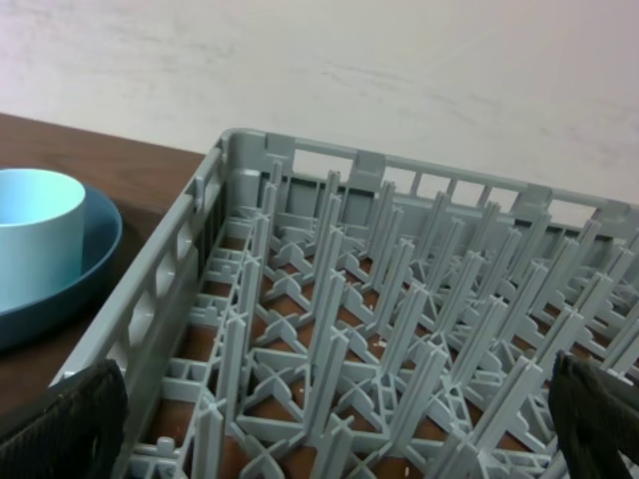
| distance from camera to the light blue cup located at column 15, row 233 (millimetres) | 250 |
| lens-to-spot at column 157, row 262 distance (millimetres) | 239 |
| lens-to-spot at column 96, row 83 distance (millimetres) | 566 |
| depth at the spot at column 195, row 77 (millimetres) | 556 |
| the spot at column 176, row 393 depth (millimetres) | 269 |
| 3D distance between the spot at column 176, row 393 and the spot at column 422, row 75 (millimetres) | 458 |
